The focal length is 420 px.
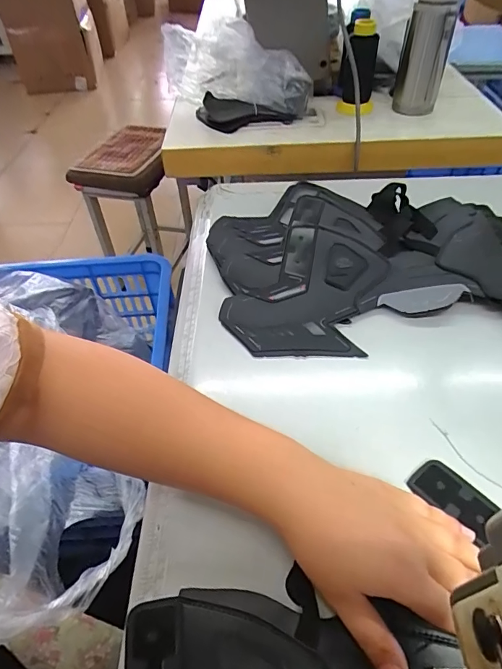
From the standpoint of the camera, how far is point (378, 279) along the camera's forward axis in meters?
0.456

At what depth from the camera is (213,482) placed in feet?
0.906

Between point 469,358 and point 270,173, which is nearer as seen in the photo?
point 469,358

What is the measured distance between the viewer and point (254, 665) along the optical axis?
0.823 feet

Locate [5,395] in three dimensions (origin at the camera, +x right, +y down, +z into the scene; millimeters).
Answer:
(-150, 37, 259)

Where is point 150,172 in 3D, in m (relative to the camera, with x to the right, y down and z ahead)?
(-0.293, -0.471, 1.228)

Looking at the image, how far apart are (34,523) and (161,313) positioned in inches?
17.46

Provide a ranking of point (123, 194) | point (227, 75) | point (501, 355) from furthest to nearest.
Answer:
point (123, 194)
point (227, 75)
point (501, 355)

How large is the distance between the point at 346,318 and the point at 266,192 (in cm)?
27.8

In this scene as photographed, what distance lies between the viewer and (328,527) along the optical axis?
0.249 m

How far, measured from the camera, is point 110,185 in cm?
119.5

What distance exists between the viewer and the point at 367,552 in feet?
0.812

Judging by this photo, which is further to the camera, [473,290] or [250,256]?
[250,256]

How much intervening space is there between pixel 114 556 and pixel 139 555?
0.106 m

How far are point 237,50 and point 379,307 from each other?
50.2 cm

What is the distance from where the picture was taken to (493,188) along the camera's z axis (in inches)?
24.79

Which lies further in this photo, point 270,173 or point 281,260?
point 270,173

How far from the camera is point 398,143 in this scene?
25.22 inches

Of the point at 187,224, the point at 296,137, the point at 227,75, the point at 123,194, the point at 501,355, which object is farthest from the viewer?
the point at 187,224

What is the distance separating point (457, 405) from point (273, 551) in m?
0.268

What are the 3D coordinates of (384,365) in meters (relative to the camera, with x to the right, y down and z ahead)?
(0.140, 0.032, 0.444)

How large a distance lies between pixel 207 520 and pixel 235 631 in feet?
0.238

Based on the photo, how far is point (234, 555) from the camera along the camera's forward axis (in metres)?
0.297
